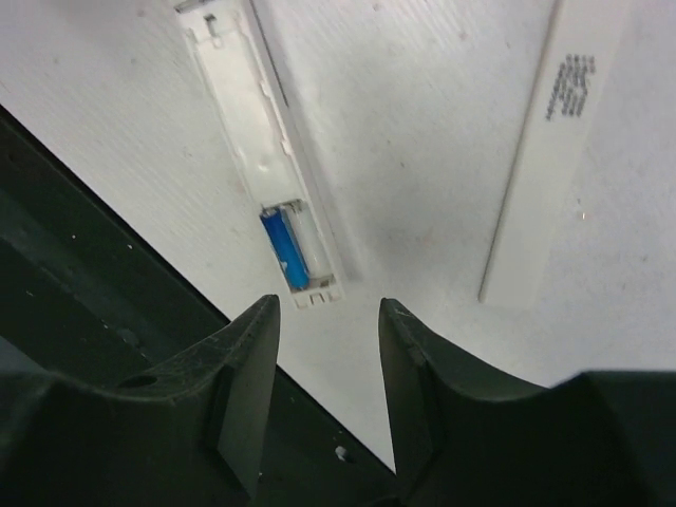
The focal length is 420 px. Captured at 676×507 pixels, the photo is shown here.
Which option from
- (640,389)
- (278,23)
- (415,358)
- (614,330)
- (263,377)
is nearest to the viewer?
(640,389)

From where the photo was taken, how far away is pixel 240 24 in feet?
0.577

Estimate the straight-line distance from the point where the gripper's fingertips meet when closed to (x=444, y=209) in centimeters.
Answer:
9.6

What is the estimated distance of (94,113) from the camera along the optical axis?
8.30 inches

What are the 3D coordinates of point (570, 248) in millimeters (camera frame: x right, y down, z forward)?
(123, -2, 215)

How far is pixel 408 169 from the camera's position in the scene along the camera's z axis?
20.7 centimetres

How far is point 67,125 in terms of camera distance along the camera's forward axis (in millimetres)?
215

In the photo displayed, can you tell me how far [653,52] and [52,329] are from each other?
1.200 feet

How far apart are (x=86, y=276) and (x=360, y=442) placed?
0.212m

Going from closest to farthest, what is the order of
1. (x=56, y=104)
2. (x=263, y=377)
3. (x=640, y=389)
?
(x=640, y=389) < (x=263, y=377) < (x=56, y=104)

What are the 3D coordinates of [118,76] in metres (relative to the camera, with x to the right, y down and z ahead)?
(-0.106, -0.086, 0.202)

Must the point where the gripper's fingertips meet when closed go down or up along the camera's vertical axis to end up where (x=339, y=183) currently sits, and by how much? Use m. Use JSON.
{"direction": "up", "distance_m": 0.054}

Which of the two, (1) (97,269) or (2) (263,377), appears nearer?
(2) (263,377)

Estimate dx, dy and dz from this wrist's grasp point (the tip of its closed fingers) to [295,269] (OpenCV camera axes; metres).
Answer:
(-0.018, -0.010, 0.063)

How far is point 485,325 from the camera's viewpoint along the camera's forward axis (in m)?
0.240

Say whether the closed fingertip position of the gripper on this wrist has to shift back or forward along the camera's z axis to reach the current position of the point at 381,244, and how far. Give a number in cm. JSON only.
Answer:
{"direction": "forward", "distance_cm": 7.6}

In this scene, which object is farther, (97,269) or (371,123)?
(97,269)

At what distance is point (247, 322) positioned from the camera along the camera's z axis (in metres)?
0.112

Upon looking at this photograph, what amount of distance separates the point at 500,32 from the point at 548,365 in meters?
0.186

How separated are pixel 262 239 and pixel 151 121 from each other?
82mm

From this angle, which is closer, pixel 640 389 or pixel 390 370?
pixel 640 389

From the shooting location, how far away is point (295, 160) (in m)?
0.196

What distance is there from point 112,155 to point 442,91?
0.172 metres

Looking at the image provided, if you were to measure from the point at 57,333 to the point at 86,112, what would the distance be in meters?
0.153

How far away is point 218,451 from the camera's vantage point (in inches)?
2.73

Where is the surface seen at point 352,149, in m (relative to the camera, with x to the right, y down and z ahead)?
(0.008, -0.051, 0.205)

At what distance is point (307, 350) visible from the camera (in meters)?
0.261
